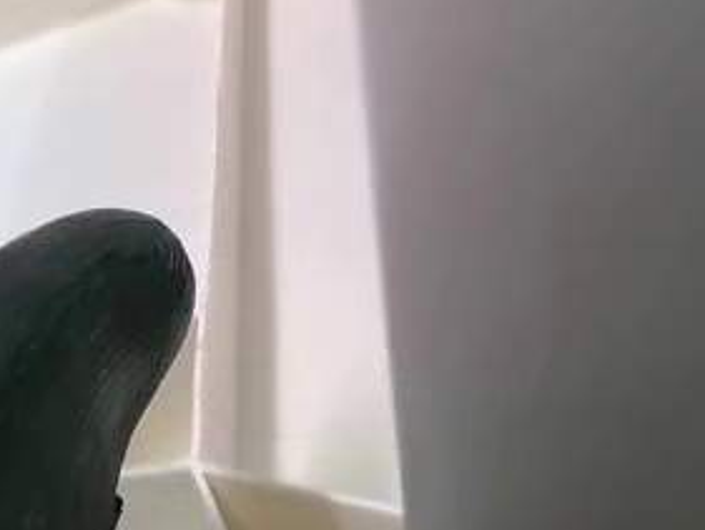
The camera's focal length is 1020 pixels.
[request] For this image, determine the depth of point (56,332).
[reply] ~7.5 centimeters
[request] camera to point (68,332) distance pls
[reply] ~7.6 centimeters
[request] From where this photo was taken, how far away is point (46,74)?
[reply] ~25.0 centimeters
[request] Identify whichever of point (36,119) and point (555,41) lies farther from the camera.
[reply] point (36,119)
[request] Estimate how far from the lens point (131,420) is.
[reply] ~8.5 centimeters
